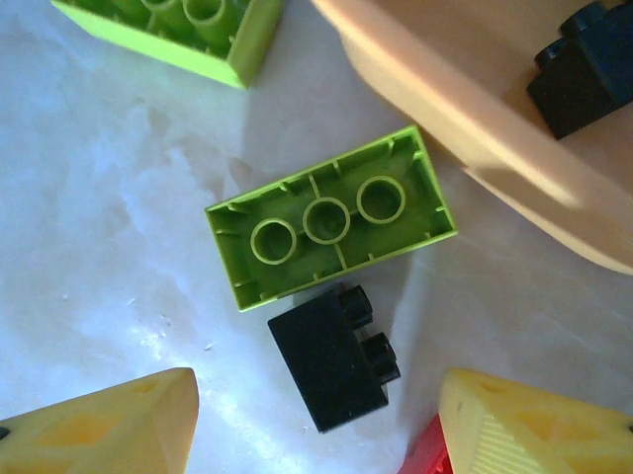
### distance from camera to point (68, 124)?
5.7 inches.

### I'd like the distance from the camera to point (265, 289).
4.4 inches from the camera.

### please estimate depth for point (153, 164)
It's 5.5 inches away.

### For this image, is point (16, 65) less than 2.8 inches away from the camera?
No.

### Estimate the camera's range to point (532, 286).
Point (532, 286) sits about 4.7 inches away.

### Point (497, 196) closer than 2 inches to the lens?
No.

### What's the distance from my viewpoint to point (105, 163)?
The depth is 5.6 inches.

